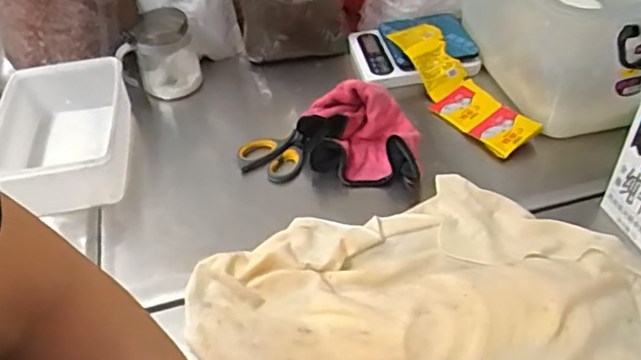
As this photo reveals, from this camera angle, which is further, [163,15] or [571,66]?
[163,15]

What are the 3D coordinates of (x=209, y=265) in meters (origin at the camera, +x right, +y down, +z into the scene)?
(-0.115, 0.089, 0.604)

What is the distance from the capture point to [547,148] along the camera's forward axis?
2.393 feet

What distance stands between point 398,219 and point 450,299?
12.7cm

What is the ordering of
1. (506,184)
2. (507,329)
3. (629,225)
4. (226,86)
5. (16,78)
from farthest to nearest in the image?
1. (226,86)
2. (16,78)
3. (506,184)
4. (629,225)
5. (507,329)

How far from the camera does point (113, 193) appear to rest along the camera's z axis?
699 millimetres

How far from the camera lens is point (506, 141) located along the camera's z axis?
71.4cm

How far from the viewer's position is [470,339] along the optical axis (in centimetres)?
52.7

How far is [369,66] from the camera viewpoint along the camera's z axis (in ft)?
2.874

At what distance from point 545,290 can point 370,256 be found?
0.176m

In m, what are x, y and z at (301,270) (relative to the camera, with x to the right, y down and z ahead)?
(-0.019, 0.094, 0.602)

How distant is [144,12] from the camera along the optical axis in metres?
0.864

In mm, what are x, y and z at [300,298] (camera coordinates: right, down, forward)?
(-21, 120, 591)

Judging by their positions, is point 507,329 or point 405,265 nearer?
point 507,329

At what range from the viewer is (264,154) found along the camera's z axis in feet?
2.480

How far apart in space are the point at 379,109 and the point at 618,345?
1.227 feet

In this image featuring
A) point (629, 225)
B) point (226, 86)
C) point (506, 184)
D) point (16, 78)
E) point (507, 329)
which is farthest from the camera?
point (226, 86)

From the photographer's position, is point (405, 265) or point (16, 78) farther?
point (16, 78)

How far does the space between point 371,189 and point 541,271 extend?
219mm

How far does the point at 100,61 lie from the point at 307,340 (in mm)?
499

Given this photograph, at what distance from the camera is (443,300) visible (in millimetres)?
550

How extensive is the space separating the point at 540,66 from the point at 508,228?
8.68 inches

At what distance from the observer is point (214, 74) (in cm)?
94.3
